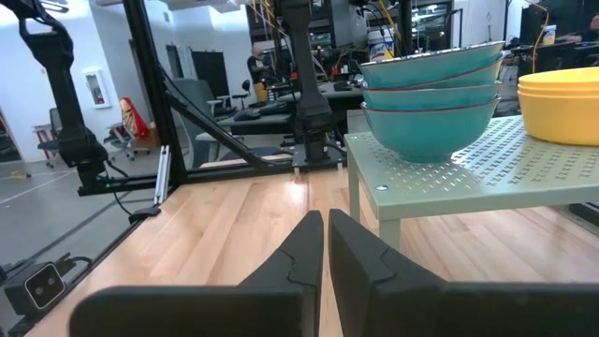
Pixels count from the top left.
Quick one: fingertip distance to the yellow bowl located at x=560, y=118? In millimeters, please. About 284 millimeters.
